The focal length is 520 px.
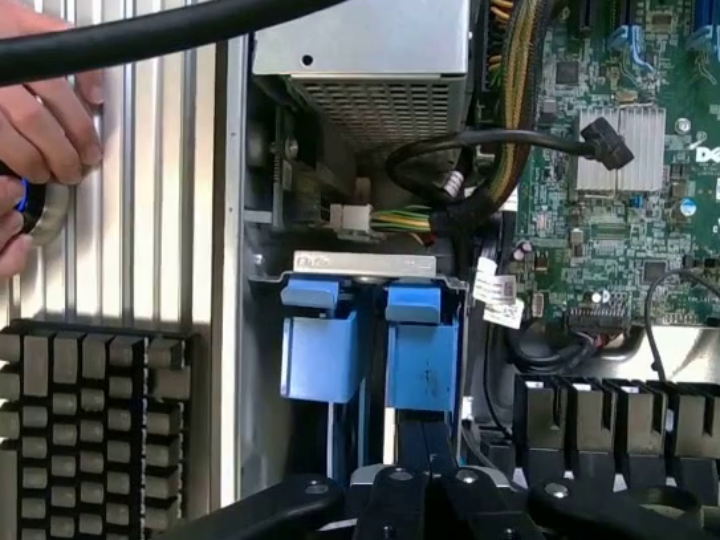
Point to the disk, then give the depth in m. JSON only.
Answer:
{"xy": [422, 350], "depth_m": 0.159}

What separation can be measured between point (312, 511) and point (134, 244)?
29.3cm

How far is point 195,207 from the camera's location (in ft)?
1.12

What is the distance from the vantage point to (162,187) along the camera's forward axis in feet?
1.14

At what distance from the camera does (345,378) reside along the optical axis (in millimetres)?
165

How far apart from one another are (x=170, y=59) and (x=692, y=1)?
306mm

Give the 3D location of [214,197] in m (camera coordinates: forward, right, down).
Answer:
(0.338, -0.092, -0.046)

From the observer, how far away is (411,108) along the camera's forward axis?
18.0 cm

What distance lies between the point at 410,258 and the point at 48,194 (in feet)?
0.93

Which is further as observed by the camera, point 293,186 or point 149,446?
point 149,446

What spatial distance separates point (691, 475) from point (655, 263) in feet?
0.39

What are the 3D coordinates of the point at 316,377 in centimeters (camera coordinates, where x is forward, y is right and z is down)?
(16.5, -1.4, 3.4)

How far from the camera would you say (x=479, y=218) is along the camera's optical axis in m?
0.23

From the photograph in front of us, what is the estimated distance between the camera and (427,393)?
15.9 centimetres

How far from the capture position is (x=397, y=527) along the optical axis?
0.09 m

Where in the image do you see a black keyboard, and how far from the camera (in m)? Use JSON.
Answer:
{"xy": [90, 459], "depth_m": 0.314}

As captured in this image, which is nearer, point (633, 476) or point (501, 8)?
point (633, 476)

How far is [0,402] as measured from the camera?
36.3 cm

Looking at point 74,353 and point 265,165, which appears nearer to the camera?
point 265,165
